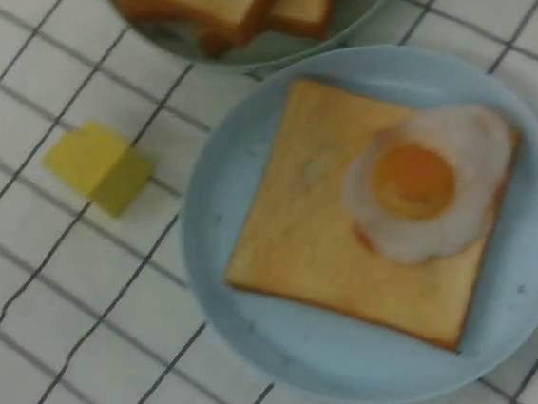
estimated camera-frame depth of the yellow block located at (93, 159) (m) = 0.444
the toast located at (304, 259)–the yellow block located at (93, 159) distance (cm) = 12.3
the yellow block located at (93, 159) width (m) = 0.047
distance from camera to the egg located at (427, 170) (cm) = 40.6
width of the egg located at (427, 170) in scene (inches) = 3.2
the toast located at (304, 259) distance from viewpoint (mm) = 417
